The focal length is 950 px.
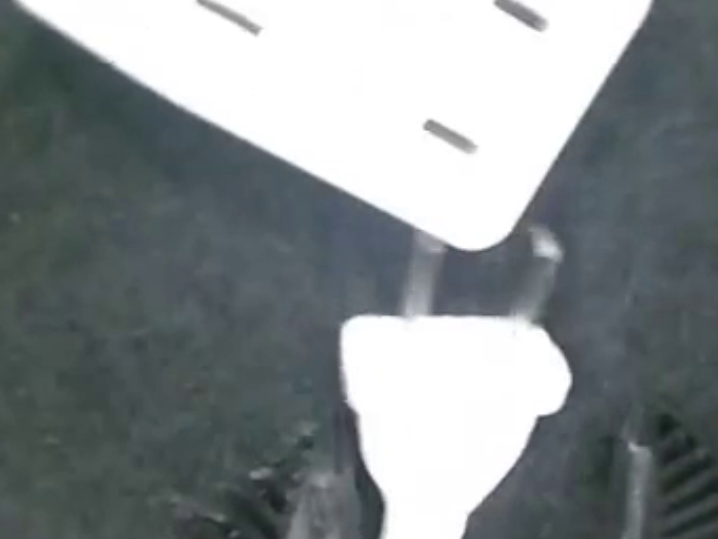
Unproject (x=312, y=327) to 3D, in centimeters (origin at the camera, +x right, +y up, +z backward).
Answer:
(-0.5, -0.7, -11.3)

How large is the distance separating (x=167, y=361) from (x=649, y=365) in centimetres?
5.8

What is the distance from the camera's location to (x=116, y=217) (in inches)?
4.30

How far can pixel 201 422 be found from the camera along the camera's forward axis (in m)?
0.118

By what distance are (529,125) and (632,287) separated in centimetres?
3.1

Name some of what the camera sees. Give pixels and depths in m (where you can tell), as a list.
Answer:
- white outlet block [325, 5]
- white two-prong plug [439, 407]: 0.109 m

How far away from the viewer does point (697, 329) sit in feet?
0.371

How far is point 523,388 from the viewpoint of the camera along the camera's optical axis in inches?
4.36

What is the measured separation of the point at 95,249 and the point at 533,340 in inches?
2.01

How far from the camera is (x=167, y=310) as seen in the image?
11.3cm

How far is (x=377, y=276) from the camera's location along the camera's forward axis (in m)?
0.111

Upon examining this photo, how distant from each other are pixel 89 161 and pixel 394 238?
0.034m

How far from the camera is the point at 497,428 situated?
4.34 inches

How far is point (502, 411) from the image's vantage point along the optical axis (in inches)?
4.33

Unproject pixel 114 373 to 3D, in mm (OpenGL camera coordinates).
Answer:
(-29, -12, -116)
